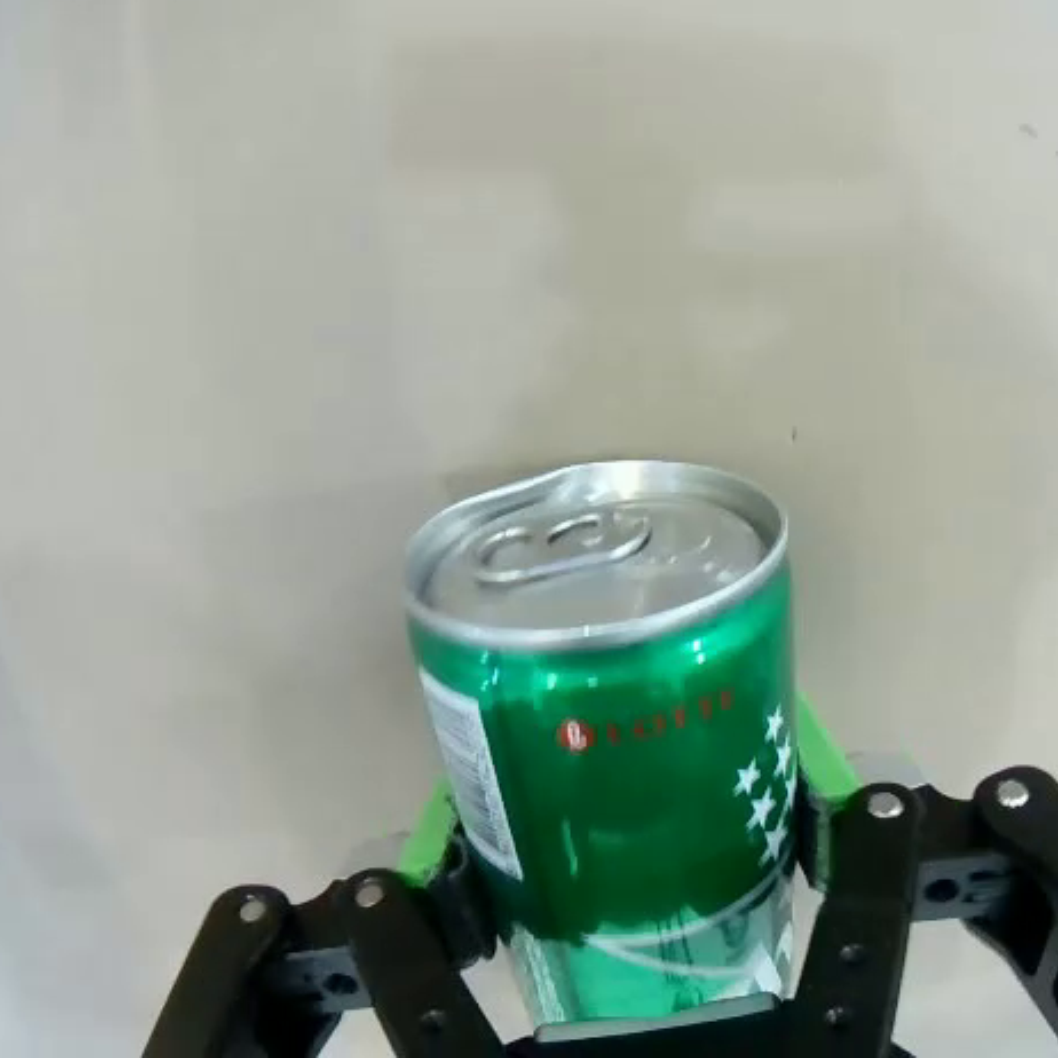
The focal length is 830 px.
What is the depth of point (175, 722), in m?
0.152
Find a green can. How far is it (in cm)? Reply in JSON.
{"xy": [598, 605], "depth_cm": 9.8}
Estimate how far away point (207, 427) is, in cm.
12.8
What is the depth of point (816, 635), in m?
0.144
